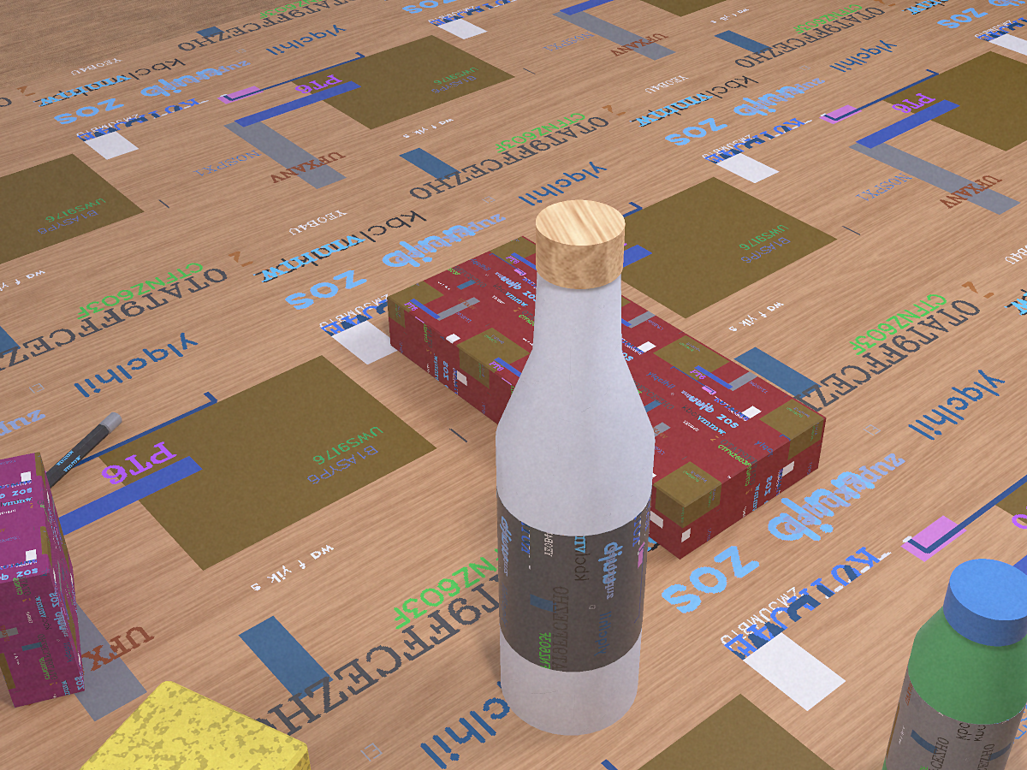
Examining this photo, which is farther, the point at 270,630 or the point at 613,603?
the point at 270,630

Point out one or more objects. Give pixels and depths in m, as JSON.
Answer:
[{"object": "box", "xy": [678, 379], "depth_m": 0.713}]

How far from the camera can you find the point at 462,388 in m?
0.753

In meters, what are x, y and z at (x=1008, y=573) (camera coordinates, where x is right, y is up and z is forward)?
(0.176, -0.067, 0.487)

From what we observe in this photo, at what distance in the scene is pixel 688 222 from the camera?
90.9 centimetres

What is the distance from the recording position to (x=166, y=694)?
1.789 feet

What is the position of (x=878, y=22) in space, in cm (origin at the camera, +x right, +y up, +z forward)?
(31.3, 31.1, 117.2)

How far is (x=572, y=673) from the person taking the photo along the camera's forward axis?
1.808ft

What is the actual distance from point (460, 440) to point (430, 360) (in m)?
0.061

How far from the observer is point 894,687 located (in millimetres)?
594

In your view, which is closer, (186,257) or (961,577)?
(961,577)

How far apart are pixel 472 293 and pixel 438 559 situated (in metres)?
0.183

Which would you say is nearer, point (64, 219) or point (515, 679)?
point (515, 679)

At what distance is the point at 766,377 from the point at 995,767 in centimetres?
30.1

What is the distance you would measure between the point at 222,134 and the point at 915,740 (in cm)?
69.9

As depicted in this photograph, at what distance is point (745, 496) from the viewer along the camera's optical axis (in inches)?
26.39

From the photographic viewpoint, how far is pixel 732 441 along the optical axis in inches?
26.48

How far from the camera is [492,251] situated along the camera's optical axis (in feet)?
2.673
